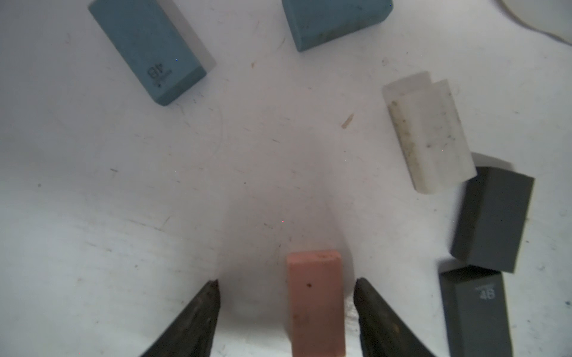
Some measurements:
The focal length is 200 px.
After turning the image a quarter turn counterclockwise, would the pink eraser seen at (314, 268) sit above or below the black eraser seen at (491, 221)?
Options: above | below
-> below
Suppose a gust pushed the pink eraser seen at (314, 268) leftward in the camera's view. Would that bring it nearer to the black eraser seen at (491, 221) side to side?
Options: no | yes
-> no
